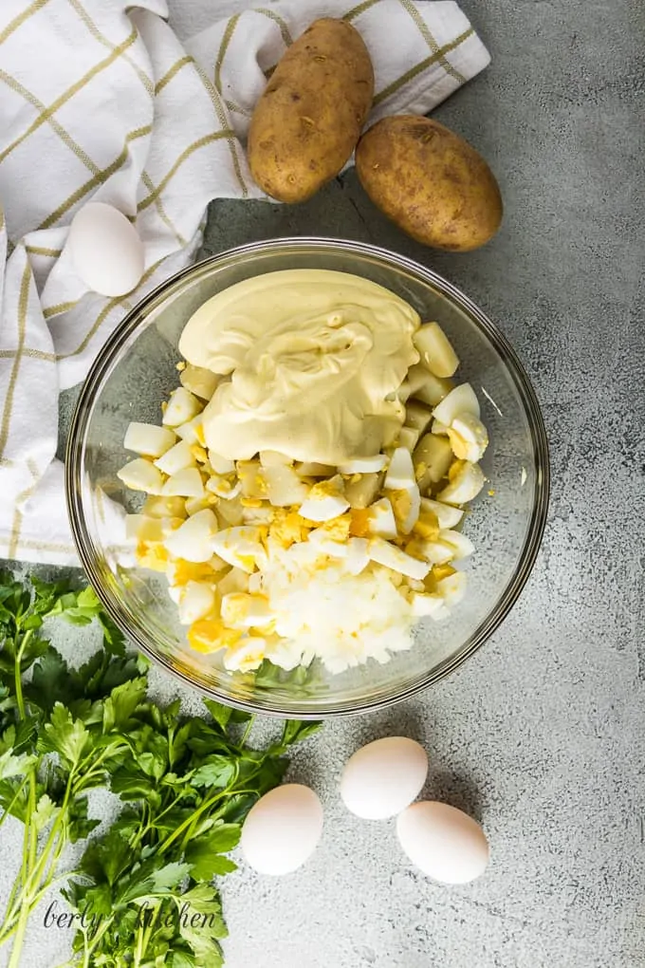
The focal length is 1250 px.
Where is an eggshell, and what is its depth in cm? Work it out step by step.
Pixel: (105, 250)
Edge pixels: (87, 203), (124, 294)
Size in the image = sqrt((124 - 87)^2 + (294 - 203)^2) = 98 px
True size ≈ 5.6 cm
Depth = focal length * true size / size in the image = 1250 * 5.6 / 98 = 71.4 cm
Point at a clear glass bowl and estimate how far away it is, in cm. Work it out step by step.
Pixel: (152, 381)
Edge pixels: (70, 439), (543, 521)
Size in the image = sqrt((543 - 70)^2 + (521 - 439)^2) = 480 px
True size ≈ 27.8 cm
Depth = focal length * true size / size in the image = 1250 * 27.8 / 480 = 72.4 cm
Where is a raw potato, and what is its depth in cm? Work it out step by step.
Pixel: (310, 111)
Edge pixels: (276, 196), (347, 25)
Size in the image = sqrt((347 - 276)^2 + (196 - 25)^2) = 185 px
True size ≈ 10.5 cm
Depth = focal length * true size / size in the image = 1250 * 10.5 / 185 = 70.9 cm
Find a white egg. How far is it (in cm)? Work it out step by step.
Pixel: (443, 842)
Edge pixels: (401, 813), (484, 870)
Size in the image = sqrt((484 - 401)^2 + (870 - 813)^2) = 101 px
True size ≈ 5.9 cm
Depth = focal length * true size / size in the image = 1250 * 5.9 / 101 = 73.0 cm
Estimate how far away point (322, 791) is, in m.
0.77
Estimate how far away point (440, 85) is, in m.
0.76
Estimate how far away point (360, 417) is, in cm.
66.8
